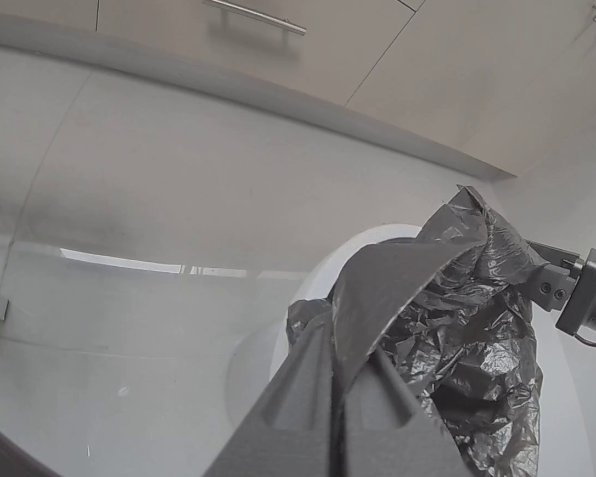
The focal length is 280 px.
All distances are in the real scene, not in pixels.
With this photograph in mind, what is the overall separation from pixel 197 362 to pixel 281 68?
1.470 ft

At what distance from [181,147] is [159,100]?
0.385 ft

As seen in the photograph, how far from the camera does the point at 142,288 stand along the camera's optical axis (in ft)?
1.117

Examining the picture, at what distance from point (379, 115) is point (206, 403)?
0.574 meters

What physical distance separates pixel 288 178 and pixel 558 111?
0.778m

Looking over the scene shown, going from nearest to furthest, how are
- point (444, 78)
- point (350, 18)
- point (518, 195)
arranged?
point (350, 18) < point (444, 78) < point (518, 195)

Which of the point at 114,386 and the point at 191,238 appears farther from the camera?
the point at 191,238

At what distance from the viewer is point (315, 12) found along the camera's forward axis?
0.331 metres

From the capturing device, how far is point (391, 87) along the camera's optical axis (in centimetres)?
47.2

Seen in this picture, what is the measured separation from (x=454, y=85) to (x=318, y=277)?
0.544 metres

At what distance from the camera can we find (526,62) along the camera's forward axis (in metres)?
0.407

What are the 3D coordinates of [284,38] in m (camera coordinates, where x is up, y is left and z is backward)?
(0.303, 0.028, -0.369)

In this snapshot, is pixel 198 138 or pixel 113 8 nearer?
pixel 113 8

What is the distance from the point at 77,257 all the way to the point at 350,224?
44.1cm

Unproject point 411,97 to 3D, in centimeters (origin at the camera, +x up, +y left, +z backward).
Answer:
(28.1, -23.0, -49.9)

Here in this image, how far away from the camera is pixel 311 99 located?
549 mm

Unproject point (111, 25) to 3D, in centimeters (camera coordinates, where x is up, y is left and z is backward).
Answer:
(29.5, 29.4, -30.9)

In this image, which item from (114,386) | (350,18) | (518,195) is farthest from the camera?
(518,195)

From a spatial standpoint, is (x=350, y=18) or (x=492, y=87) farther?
(x=492, y=87)

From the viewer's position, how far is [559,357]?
645 millimetres

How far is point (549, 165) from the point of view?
2.389ft

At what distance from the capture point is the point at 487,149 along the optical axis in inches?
27.07

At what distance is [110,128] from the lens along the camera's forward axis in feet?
1.303
